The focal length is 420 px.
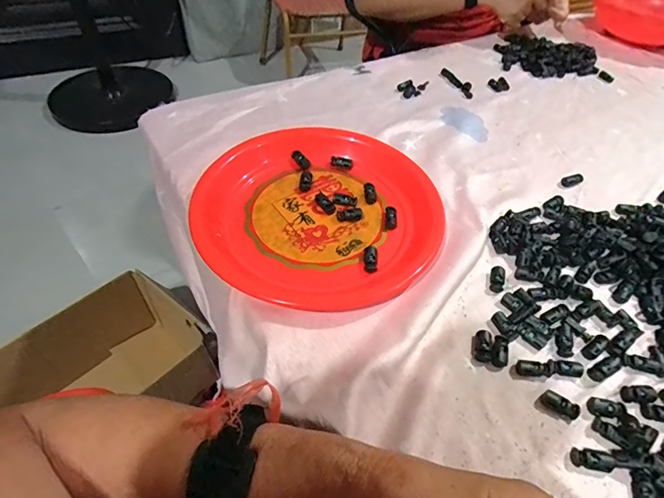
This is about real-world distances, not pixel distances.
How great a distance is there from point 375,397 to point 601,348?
0.675 ft

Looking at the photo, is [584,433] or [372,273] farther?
[372,273]

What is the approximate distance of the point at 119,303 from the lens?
819 mm

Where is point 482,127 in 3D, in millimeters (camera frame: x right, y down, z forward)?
(215, -173, 586)

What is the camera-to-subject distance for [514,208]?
472mm

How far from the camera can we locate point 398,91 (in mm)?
635

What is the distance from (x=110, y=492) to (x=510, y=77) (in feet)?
2.441

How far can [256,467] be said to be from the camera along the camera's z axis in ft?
0.739

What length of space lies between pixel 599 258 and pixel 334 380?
0.308 m

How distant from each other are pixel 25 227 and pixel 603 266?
52.04 inches

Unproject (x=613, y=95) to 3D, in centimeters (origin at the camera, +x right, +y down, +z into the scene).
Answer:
(46.0, -25.0, 66.5)

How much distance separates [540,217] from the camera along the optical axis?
46.3 centimetres

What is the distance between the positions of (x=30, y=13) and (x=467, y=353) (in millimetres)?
1666

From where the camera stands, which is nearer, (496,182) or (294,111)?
(496,182)

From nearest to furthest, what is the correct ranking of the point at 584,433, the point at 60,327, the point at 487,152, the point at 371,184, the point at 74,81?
the point at 584,433
the point at 371,184
the point at 487,152
the point at 60,327
the point at 74,81

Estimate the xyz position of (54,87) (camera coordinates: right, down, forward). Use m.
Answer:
(-0.881, -0.512, 1.346)

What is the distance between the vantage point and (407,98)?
629 mm

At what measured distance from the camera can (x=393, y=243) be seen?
1.431 feet

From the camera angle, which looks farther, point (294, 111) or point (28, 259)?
point (28, 259)

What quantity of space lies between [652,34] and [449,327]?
0.780 metres

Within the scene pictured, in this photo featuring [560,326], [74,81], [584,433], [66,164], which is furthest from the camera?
[74,81]

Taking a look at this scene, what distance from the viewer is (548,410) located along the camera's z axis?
33.0cm

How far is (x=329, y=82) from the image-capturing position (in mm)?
649
